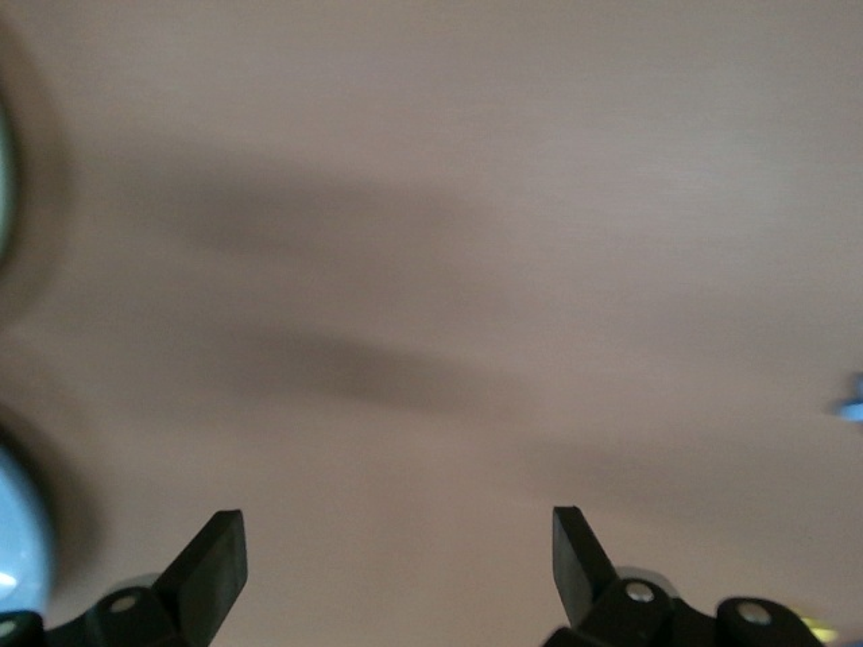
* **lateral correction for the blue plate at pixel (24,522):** left
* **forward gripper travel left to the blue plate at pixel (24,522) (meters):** 0.113
